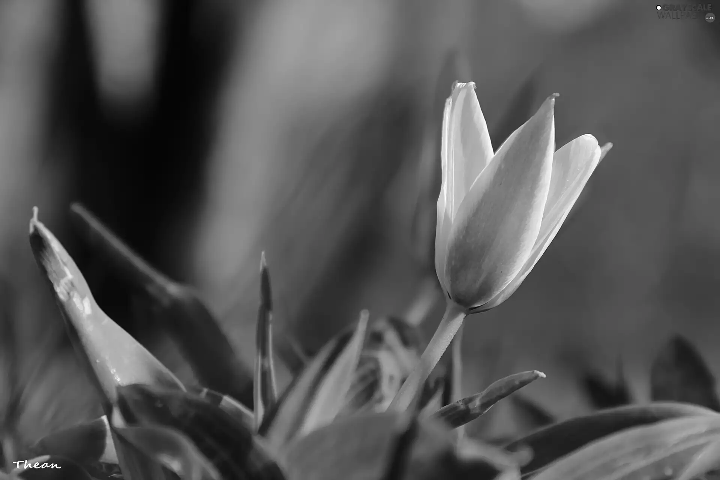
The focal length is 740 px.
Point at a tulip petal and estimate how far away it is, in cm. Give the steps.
Position in the image: (503, 213)
Endpoints: (462, 305), (553, 96)
Apparent span = √((553 − 462)² + (305 − 96)²) = 228 px
True span ≈ 5.2 cm
Distance from the camera = focal length × true span / apparent span = 740 × 5.2 / 228 = 16.9 cm
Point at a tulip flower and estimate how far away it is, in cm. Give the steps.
Position in the image: (497, 212)
Endpoints: (405, 407), (552, 96)
Apparent span = √((552 − 405)² + (407 − 96)²) = 344 px
True span ≈ 8.2 cm
Distance from the camera = focal length × true span / apparent span = 740 × 8.2 / 344 = 17.6 cm
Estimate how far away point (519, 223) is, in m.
0.170
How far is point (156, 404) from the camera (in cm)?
16.5
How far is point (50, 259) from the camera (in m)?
0.170
